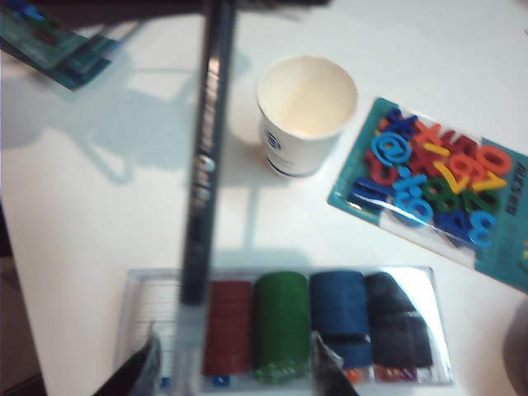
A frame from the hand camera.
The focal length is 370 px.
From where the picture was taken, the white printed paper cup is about 30.3 cm away.
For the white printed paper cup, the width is 6.6 cm.
